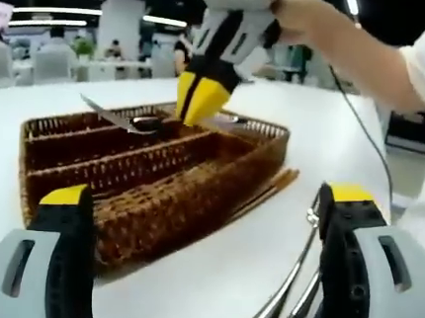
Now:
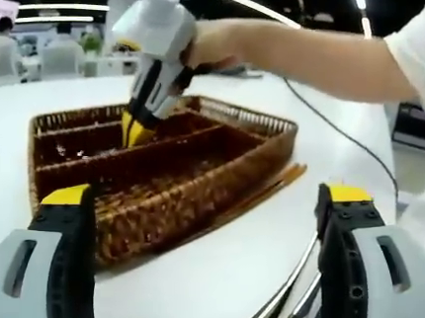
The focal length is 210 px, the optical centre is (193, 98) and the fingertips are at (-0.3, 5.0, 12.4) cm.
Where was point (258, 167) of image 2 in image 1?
[250, 173]
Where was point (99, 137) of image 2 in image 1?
[90, 142]
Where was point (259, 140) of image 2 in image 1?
[251, 146]
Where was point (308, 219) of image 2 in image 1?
[300, 226]
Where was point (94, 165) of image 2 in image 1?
[85, 171]
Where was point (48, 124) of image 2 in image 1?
[40, 129]
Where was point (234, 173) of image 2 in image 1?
[226, 179]
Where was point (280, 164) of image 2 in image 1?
[272, 170]
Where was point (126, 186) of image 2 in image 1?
[117, 192]
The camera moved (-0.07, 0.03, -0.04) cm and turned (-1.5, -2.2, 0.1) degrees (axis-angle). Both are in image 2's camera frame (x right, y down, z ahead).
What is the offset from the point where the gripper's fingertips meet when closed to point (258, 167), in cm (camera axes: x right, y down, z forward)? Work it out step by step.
In image 1: (250, 173)
Lens distortion: small
Without the rotation = (250, 173) rotated by (1.5, 2.2, -0.1) degrees = (258, 168)
Shift in y = 168 - 167 = 1 px, too small to triangulate
Depth ≈ 21.5 cm
Right of the camera ≈ 7.2 cm
Down from the camera ≈ 7.6 cm
Offset = (right, down, depth) - fingertips = (7.2, 7.6, 21.5) - (-0.3, 5.0, 12.4) = (7.5, 2.6, 9.1) cm
Would the fingertips close on that exact spot? no
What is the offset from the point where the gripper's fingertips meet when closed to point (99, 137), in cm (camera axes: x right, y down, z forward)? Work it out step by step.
In image 1: (90, 142)
Lens distortion: too large to triangulate
Depth ≈ 25.7 cm
Right of the camera ≈ -12.6 cm
Down from the camera ≈ 5.2 cm
Offset = (right, down, depth) - fingertips = (-12.6, 5.2, 25.7) - (-0.3, 5.0, 12.4) = (-12.3, 0.2, 13.3) cm
Would the fingertips close on that exact spot? no
